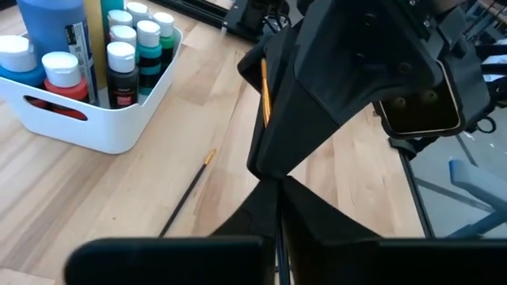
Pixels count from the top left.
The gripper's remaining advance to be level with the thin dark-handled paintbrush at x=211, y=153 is 232 mm.
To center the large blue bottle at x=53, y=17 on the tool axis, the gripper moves 191 mm left and 85 mm up.
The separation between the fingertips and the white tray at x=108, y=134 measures 238 mm.
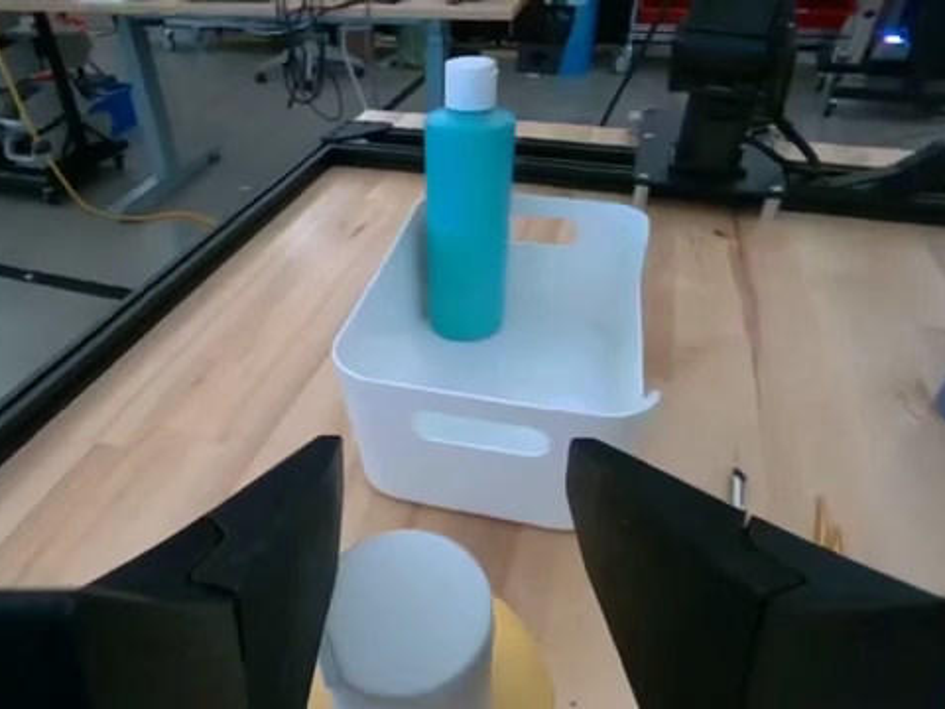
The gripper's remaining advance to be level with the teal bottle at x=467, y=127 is 255 mm.
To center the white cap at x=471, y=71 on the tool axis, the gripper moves 25 mm right and 83 mm up.
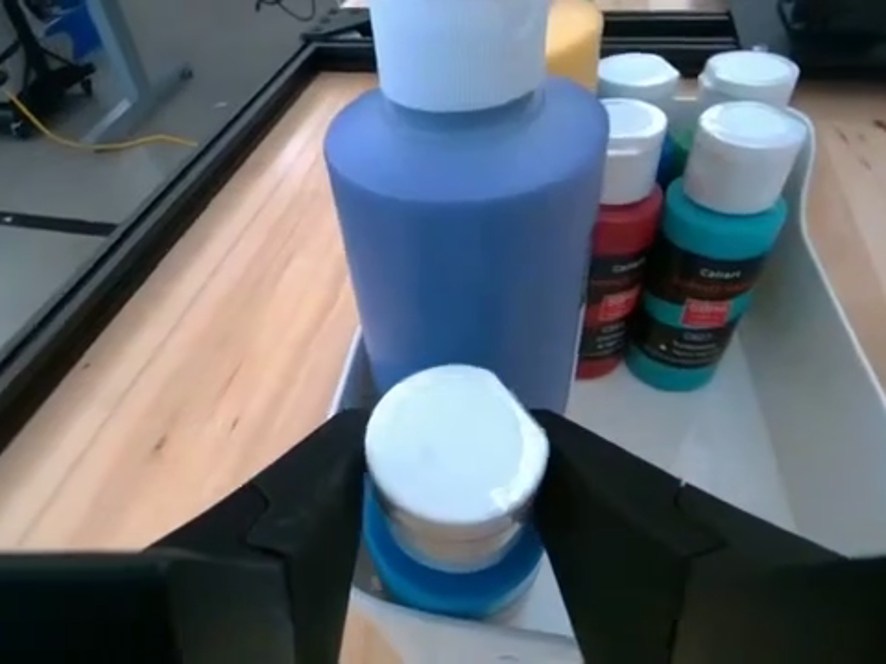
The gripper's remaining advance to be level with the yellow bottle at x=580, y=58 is 51 mm.
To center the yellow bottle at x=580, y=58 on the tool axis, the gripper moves 32 mm right and 69 mm up.
